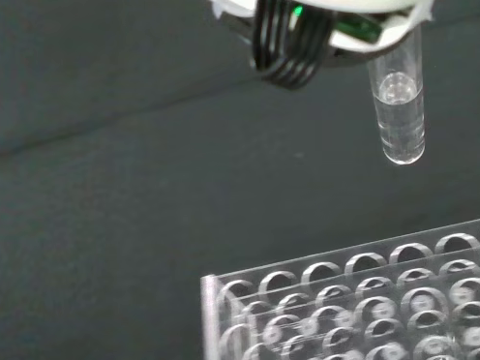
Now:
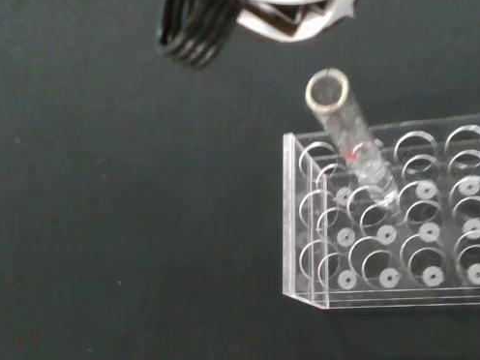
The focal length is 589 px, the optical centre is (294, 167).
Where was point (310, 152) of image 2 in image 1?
[232, 291]
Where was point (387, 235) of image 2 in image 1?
out of view
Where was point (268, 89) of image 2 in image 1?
[195, 240]
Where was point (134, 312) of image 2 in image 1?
out of view
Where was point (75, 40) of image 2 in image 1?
[13, 214]
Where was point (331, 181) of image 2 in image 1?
[258, 320]
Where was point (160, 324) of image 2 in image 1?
out of view
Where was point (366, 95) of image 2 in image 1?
[284, 236]
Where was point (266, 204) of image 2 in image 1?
[198, 351]
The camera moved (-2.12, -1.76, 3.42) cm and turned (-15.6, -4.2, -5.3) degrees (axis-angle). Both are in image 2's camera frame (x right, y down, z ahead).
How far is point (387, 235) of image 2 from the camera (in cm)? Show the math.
Same point in image 1: out of view, so can't triangulate
Depth ≈ 34.0 cm
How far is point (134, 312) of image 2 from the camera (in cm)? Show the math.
Same point in image 1: out of view, so can't triangulate
Depth ≈ 37.6 cm
